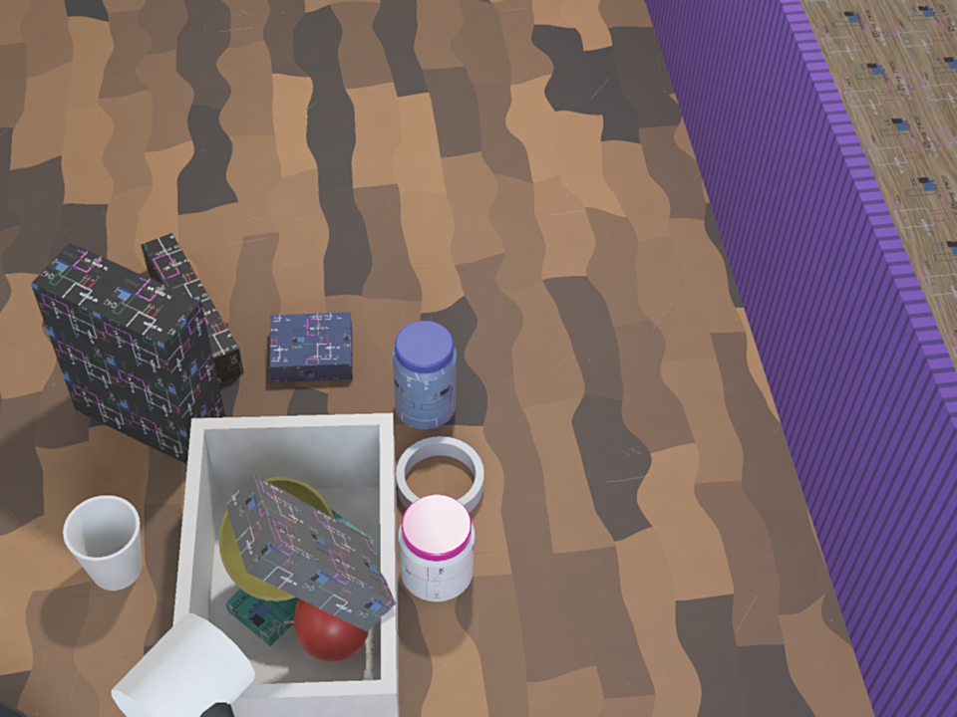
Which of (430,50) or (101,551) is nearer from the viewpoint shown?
(101,551)

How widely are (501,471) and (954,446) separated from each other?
0.537 meters

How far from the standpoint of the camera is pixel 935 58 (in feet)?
10.126

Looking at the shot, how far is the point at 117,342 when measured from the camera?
1.406 m

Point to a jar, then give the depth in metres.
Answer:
(437, 548), 1.375 metres

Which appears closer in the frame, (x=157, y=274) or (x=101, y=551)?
(x=101, y=551)

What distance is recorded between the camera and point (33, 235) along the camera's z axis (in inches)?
68.22

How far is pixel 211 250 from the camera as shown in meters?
1.724

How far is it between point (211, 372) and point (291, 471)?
131 millimetres

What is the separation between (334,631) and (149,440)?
33.8cm

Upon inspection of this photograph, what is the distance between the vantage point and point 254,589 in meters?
1.389

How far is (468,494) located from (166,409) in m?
0.321

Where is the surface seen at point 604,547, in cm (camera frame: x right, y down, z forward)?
(13.1, 19.6, 148.8)

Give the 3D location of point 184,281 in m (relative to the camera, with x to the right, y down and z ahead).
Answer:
(-0.334, -0.088, 1.633)

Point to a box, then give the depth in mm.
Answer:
(311, 347), 1600 mm

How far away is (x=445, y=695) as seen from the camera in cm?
138.5

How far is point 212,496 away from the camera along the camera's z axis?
4.828 feet

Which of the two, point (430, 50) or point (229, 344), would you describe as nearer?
point (229, 344)

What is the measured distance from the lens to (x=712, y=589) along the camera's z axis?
1.461 metres
